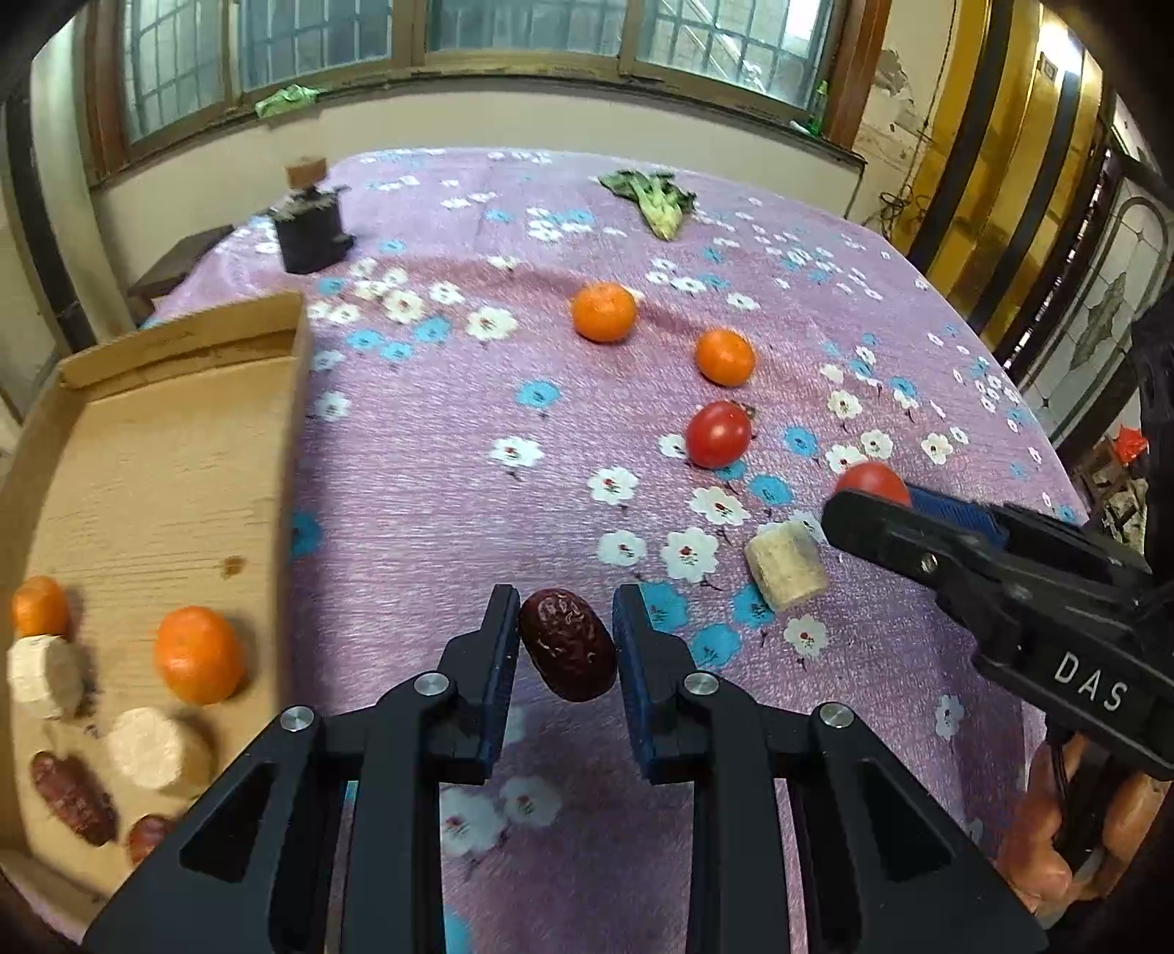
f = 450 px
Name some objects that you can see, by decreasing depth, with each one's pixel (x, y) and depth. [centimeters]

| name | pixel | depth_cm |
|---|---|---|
| green leafy vegetable | [663, 205] | 37.2 |
| beige cylindrical piece | [305, 172] | 23.6 |
| small orange fruit | [604, 312] | 23.3 |
| small orange fruit | [726, 359] | 22.6 |
| red cherry tomato | [719, 434] | 18.8 |
| beige cylindrical piece | [784, 562] | 15.2 |
| red cherry tomato | [874, 478] | 11.7 |

